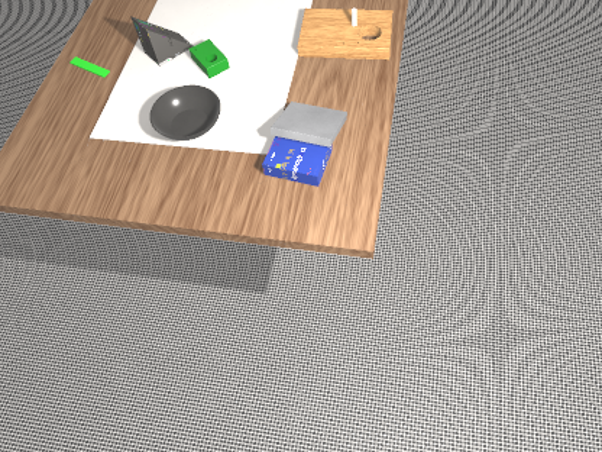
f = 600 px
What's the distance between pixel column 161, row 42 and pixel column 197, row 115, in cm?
18.3
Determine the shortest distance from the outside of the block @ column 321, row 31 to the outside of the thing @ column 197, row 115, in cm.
20.1
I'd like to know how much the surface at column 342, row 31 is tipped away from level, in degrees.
0
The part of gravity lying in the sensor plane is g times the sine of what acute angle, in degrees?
32
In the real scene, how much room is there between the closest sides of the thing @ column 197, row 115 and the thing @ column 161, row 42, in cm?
11.7
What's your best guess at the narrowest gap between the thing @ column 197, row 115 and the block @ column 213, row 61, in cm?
5.8
